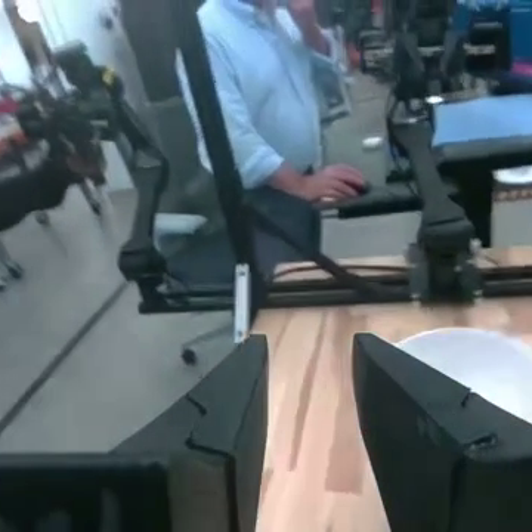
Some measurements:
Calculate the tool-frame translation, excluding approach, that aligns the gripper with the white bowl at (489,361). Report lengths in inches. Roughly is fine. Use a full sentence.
The alignment correction needed for the white bowl at (489,361) in the end effector's frame is 8 inches right and 7 inches down.
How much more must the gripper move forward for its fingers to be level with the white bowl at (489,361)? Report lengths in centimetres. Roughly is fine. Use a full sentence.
Projected onto the approach axis, the distance from the fingertips to the white bowl at (489,361) comes to 30 centimetres.
